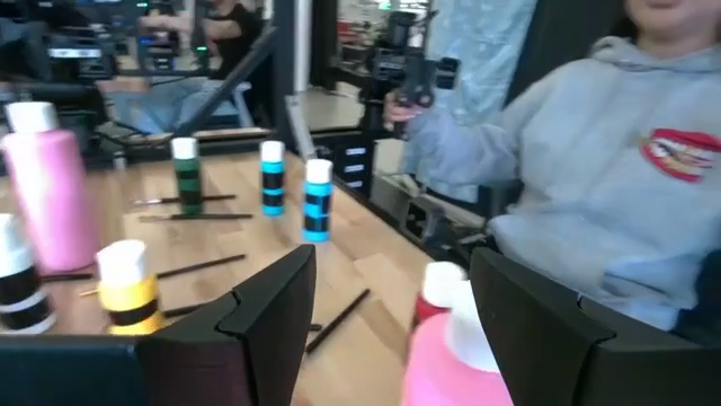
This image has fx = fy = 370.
The side of the image the tall pink bottle seen at 51,186 must move toward to reach the red-labelled small bottle seen at 434,296 is the right.
Vertical direction in the photo, the tall pink bottle seen at 51,186 to the red-labelled small bottle seen at 434,296: down.
The sideways direction that takes the gripper away from the yellow-banded bottle seen at 126,288 is right.
Toward the tall pink bottle seen at 51,186, the yellow-banded bottle seen at 126,288 must move in the image in this vertical direction: up.
